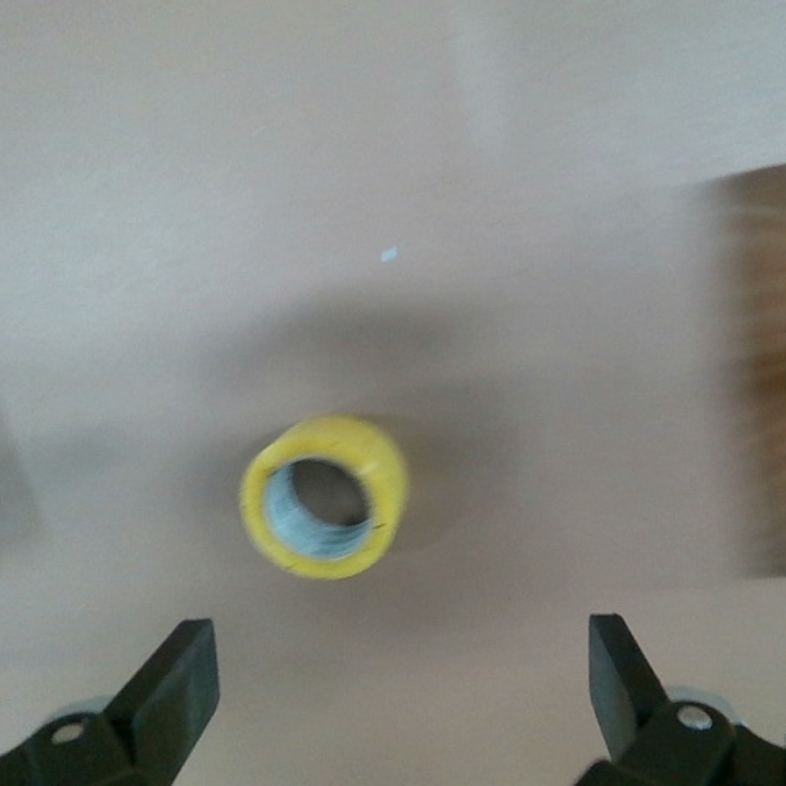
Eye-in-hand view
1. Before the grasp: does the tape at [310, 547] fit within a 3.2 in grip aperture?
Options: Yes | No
No
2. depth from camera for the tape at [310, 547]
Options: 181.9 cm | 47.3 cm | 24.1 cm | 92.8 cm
47.3 cm
